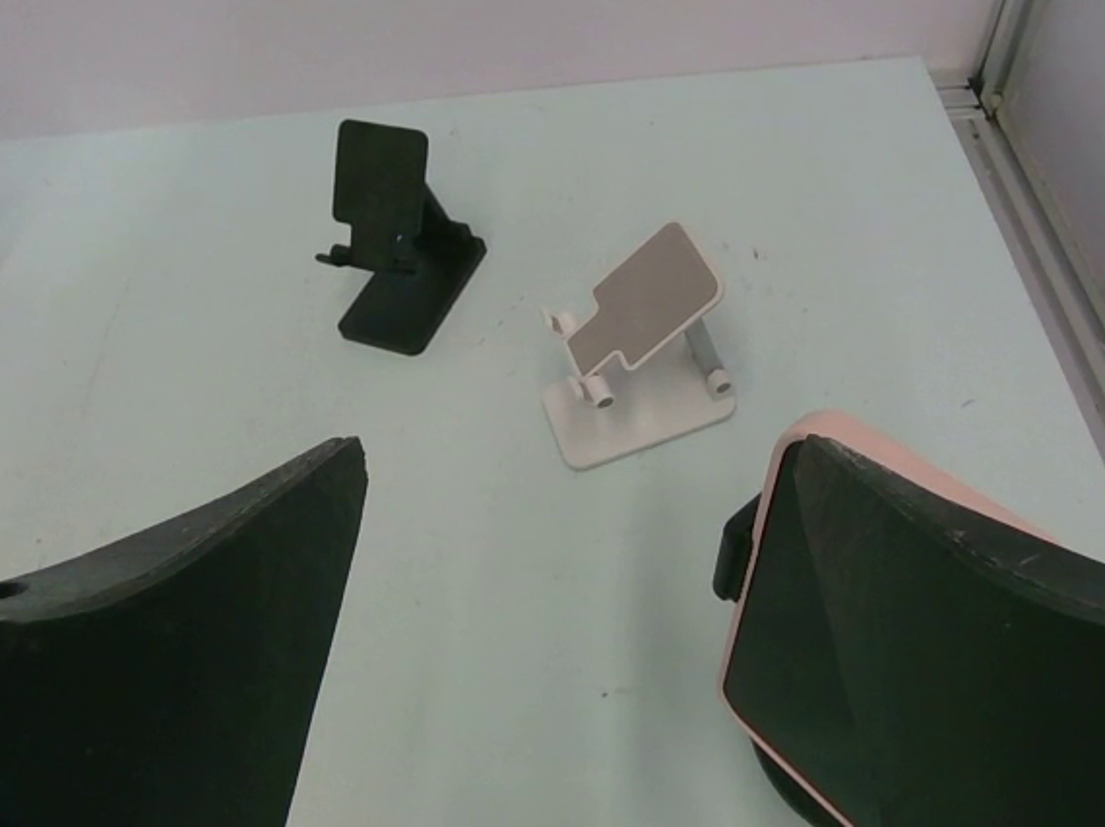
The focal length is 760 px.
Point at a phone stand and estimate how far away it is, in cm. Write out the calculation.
Pixel: (410, 250)
Edge pixels: (384, 347), (422, 135)
Apparent size = √((422 − 384)² + (347 − 135)²) = 215 px
Real size ≈ 14.7 cm
Distance = focal length × real size ÷ apparent size = 760 × 14.7 ÷ 215 = 52.0 cm
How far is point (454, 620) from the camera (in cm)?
40.9
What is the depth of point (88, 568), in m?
0.084
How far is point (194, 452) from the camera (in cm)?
49.8
